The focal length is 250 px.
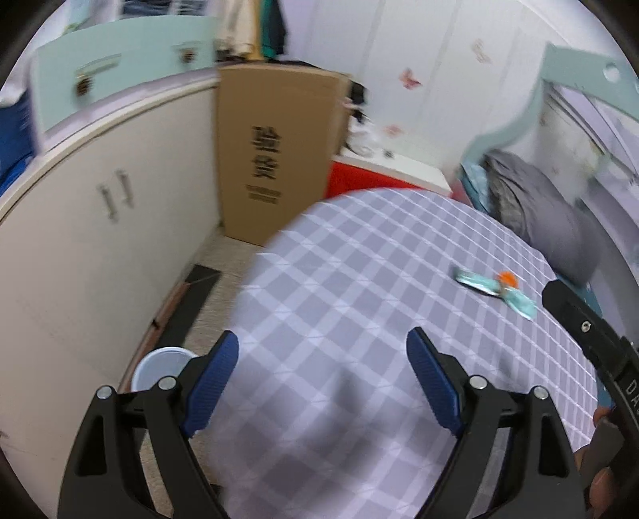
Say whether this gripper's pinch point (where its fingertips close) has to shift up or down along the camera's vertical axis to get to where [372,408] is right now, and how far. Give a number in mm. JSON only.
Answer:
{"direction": "down", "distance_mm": 69}

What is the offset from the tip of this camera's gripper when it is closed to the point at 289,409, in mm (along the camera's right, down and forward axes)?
(-21, 63, 16)

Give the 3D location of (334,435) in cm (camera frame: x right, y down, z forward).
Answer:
(0.9, 11.6, 13.9)

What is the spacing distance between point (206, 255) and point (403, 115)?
4.465ft

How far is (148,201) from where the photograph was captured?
60.4 centimetres

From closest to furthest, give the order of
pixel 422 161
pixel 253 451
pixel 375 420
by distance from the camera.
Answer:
pixel 253 451 → pixel 375 420 → pixel 422 161

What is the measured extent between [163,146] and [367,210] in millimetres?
677

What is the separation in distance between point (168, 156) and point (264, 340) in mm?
753

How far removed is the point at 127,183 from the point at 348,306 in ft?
2.190

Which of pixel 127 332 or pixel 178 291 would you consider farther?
pixel 178 291

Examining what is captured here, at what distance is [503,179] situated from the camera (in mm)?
962

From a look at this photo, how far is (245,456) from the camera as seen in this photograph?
0.118 metres

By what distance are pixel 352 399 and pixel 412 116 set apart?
153.7cm

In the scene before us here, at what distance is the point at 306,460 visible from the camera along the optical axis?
124 mm

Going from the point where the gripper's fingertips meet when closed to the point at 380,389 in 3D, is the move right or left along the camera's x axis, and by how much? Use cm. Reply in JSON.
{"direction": "right", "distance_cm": 4.5}

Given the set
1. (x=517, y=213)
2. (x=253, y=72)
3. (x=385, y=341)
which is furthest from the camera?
(x=517, y=213)

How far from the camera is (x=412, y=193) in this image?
375 mm

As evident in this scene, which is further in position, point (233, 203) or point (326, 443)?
point (233, 203)

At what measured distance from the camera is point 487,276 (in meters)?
0.276

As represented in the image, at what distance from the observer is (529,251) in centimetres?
35.6

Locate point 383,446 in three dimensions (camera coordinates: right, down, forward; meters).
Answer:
(0.045, 0.128, 0.136)

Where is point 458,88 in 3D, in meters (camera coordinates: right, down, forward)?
(0.803, -1.040, 0.983)

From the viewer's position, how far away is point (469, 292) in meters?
0.251

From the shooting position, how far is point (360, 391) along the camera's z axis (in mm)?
164

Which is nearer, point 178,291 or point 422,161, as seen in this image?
point 178,291

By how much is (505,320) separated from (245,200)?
1033 millimetres

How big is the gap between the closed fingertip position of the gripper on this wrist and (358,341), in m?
0.072
